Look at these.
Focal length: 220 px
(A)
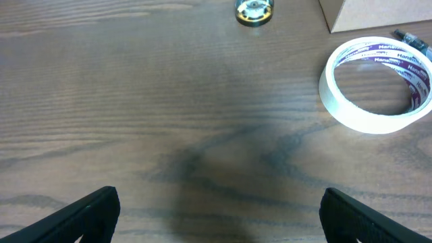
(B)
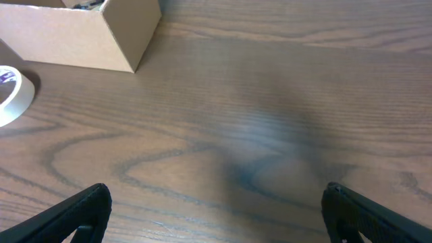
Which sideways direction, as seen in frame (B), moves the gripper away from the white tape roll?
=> right
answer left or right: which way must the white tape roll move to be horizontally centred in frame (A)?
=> left
